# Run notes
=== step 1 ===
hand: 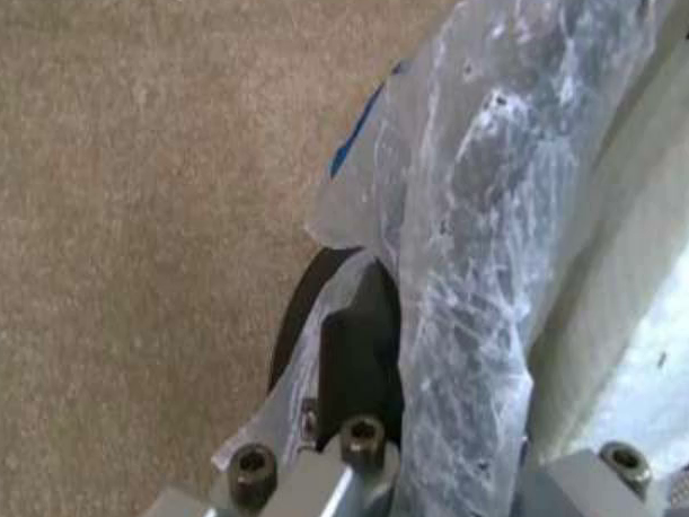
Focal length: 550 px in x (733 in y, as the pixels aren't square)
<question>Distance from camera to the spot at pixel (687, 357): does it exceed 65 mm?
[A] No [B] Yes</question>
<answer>[B]</answer>
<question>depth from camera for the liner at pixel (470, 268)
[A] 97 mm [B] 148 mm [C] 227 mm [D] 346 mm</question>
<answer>[A]</answer>
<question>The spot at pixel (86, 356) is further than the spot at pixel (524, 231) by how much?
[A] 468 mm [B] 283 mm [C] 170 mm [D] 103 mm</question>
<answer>[B]</answer>
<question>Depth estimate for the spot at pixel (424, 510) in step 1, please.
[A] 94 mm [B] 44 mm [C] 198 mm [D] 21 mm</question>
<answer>[A]</answer>
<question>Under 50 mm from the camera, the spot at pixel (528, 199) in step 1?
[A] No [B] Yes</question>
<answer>[A]</answer>
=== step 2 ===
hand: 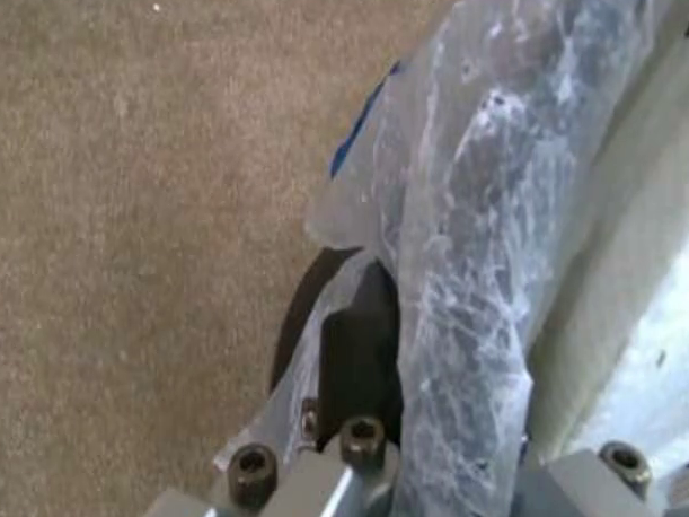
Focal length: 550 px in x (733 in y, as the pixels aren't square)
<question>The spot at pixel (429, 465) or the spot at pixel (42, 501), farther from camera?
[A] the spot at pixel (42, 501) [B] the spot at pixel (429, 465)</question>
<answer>[A]</answer>
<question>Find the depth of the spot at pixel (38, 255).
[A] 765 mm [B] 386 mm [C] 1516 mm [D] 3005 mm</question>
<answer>[B]</answer>
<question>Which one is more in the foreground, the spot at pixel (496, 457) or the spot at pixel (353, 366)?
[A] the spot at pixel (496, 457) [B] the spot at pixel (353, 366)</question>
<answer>[A]</answer>
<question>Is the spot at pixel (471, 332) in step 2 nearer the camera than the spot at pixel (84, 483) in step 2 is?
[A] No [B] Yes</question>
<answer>[B]</answer>
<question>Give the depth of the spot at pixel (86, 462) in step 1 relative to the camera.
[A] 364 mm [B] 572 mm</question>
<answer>[A]</answer>
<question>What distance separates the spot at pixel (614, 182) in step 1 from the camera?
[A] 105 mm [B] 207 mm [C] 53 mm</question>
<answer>[A]</answer>
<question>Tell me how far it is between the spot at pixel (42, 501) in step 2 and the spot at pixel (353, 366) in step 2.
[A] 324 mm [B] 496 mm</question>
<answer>[A]</answer>
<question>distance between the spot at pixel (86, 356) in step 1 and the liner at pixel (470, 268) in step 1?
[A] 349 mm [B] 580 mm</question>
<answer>[A]</answer>
